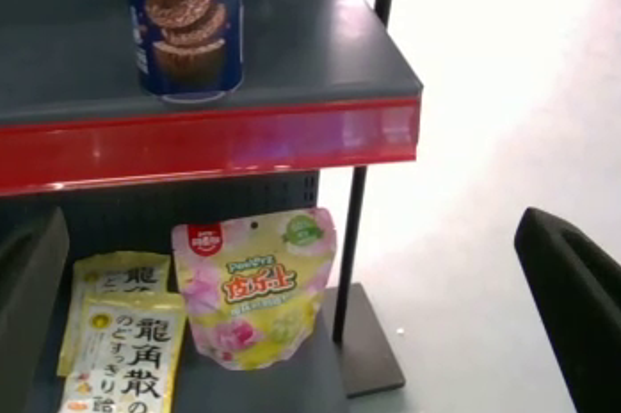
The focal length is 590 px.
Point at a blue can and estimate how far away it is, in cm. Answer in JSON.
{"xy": [185, 9], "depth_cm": 31.3}
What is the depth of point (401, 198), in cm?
171.2
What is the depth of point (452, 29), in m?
2.34
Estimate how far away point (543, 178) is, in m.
1.77
